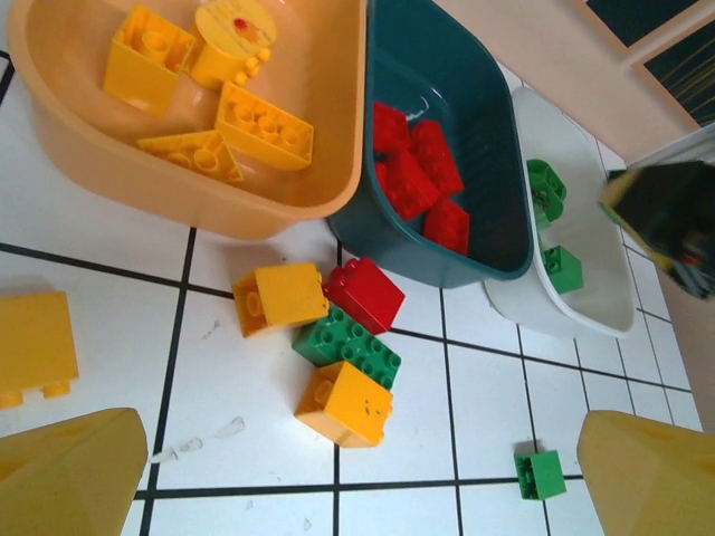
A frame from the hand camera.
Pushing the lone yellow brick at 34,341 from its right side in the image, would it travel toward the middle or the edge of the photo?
the edge
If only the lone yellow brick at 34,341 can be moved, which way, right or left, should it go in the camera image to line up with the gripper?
right
